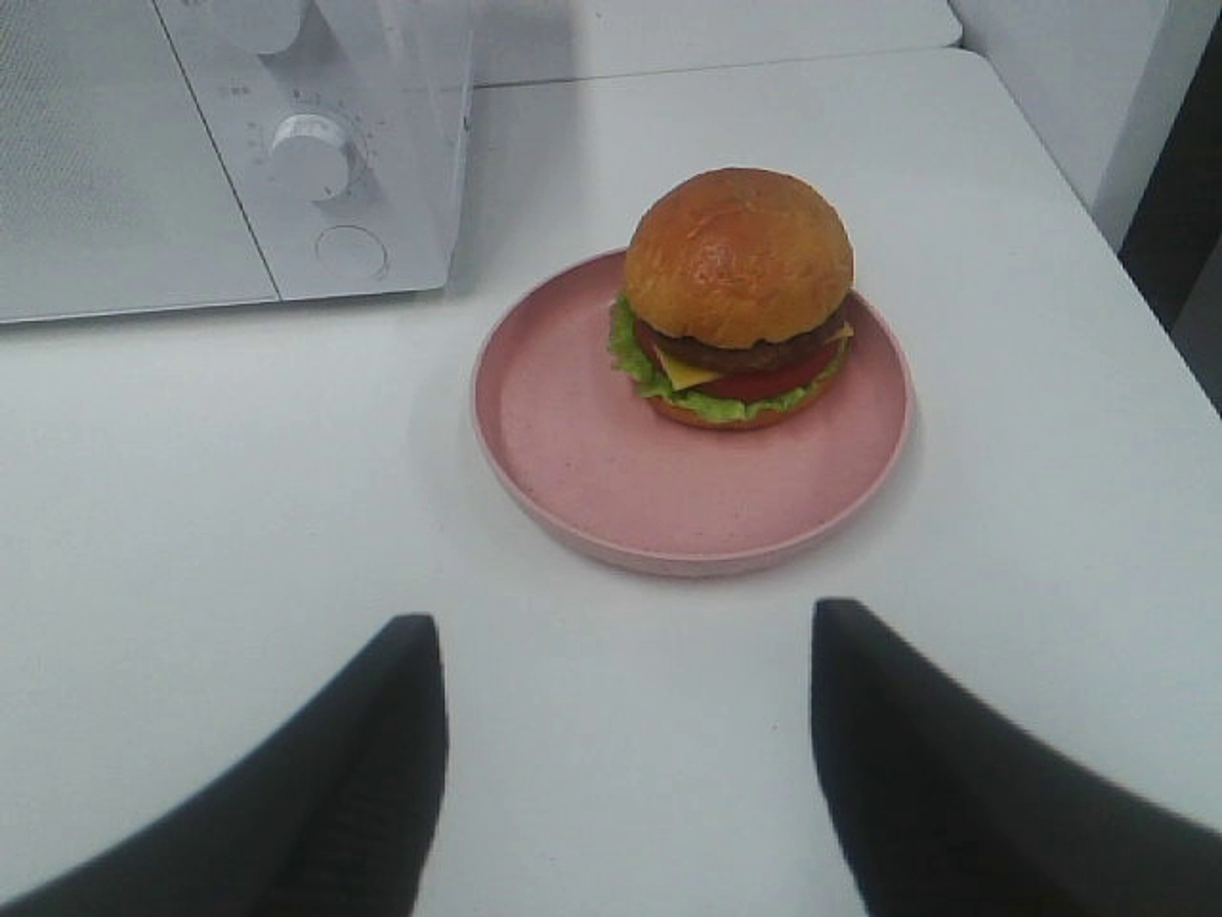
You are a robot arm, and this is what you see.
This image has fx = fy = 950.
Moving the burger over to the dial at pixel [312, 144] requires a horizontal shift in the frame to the left.
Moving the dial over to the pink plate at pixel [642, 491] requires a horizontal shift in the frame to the right.
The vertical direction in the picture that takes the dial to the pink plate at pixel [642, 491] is down.
